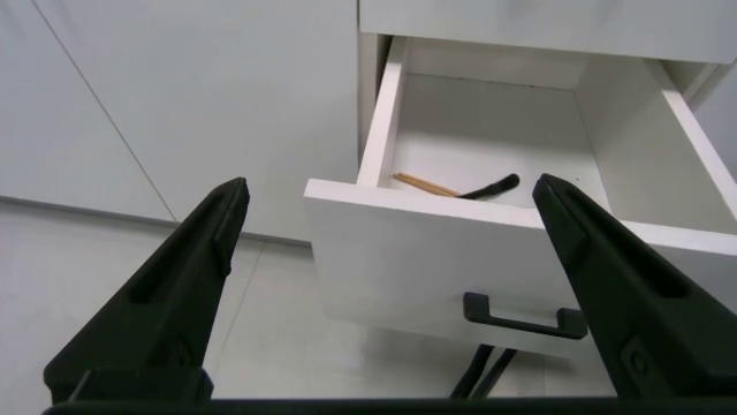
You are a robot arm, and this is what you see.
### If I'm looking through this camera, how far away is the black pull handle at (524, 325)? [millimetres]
321 millimeters

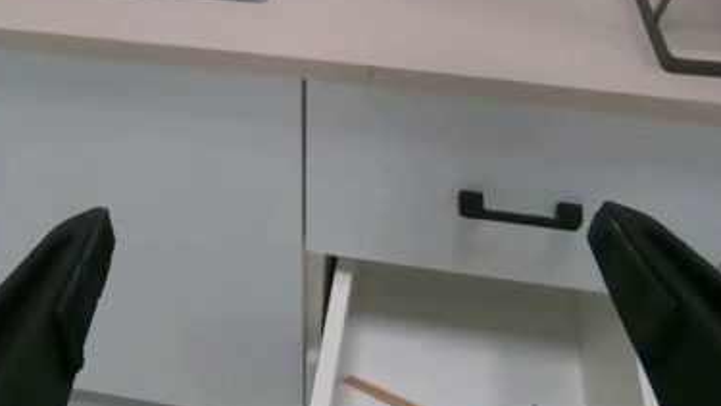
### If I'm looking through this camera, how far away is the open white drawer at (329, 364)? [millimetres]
579 millimeters

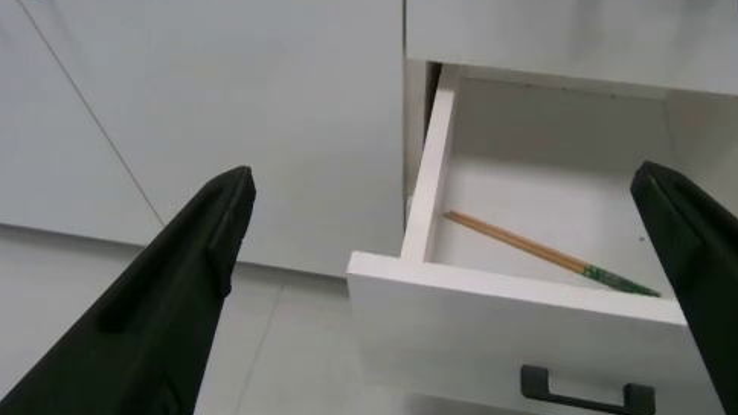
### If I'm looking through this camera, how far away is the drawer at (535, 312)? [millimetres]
315 millimeters

